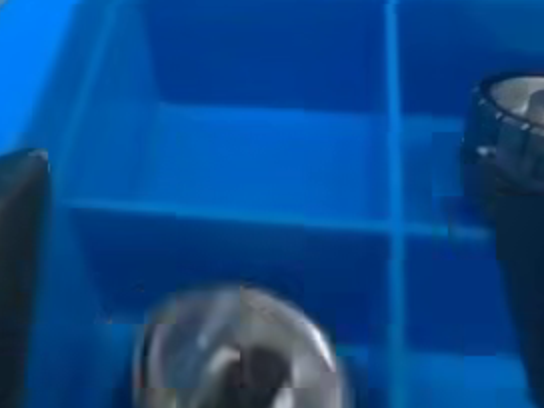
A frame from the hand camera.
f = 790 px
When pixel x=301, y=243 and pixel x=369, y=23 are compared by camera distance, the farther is pixel x=369, y=23.
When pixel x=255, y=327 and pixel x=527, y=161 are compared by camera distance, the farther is pixel x=527, y=161.
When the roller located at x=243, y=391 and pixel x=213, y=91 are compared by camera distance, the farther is pixel x=213, y=91.
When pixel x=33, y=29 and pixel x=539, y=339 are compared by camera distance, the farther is pixel x=33, y=29.
